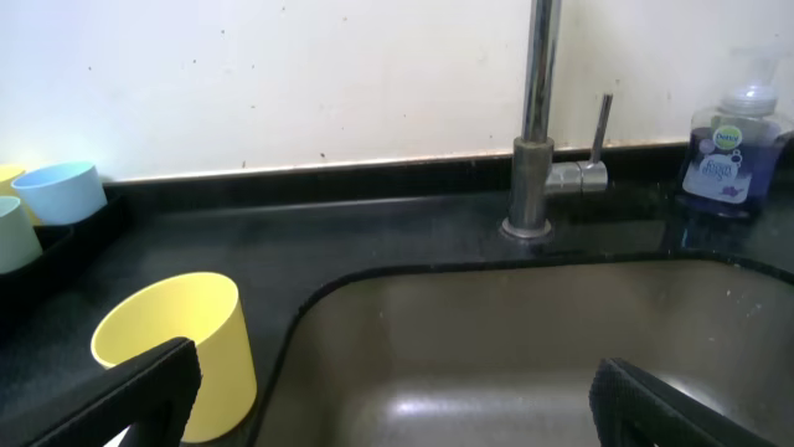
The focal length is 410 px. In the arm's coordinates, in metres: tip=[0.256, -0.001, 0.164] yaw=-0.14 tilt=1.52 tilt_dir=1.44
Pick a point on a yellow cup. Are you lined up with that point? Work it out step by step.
Yellow cup: at (226, 373)
Where the gripper would land if lowered straight down: below the image
Error right in the image ≈ -0.111 m
Error up in the image ≈ 0.087 m
Image right, in the arm's axes = (cos(yaw), sin(yaw)) = (cos(-0.14), sin(-0.14)) = (0.990, -0.140)
Image up, in the arm's axes = (-sin(yaw), cos(yaw)) = (0.140, 0.990)
Move = error right · image right + error up · image up = -0.111 · (0.990, -0.140) + 0.087 · (0.140, 0.990) = (-0.098, 0.102) m
Target = tip + move = (0.256, -0.001) + (-0.098, 0.102) = (0.158, 0.101) m
Distance to move = √((-0.098)² + 0.102²) = 0.141 m
Lined up (within 0.02 m)? 0.141 ≥ 0.02, so no
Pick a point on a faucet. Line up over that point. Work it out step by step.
Faucet: at (535, 124)
Where the gripper would land if lowered straight down: below the image
Error right in the image ≈ 0.118 m
Error up in the image ≈ 0.302 m
Image right, in the arm's axes = (cos(yaw), sin(yaw)) = (cos(-0.14), sin(-0.14)) = (0.990, -0.140)
Image up, in the arm's axes = (-sin(yaw), cos(yaw)) = (0.140, 0.990)
Move = error right · image right + error up · image up = 0.118 · (0.990, -0.140) + 0.302 · (0.140, 0.990) = (0.159, 0.282) m
Target = tip + move = (0.256, -0.001) + (0.159, 0.282) = (0.415, 0.281) m
Distance to move = √(0.159² + 0.282²) = 0.324 m
Lined up already (within 0.02 m)? 0.324 ≥ 0.02, so no
